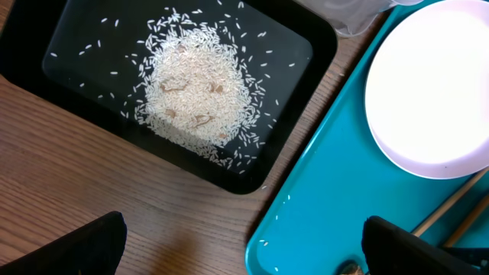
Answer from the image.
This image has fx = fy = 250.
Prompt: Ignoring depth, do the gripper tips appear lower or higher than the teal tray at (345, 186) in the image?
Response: The gripper tips are lower in the image.

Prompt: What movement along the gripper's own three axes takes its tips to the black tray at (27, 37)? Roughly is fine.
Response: That's 205 mm to the left, 55 mm up and 179 mm forward.

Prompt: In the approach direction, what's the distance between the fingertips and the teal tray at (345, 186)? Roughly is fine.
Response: Looks like 167 mm.

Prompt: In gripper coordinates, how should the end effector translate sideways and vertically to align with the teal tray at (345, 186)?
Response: Aligning the claw with the teal tray at (345, 186) in the gripper frame takes 119 mm to the right and 107 mm down.

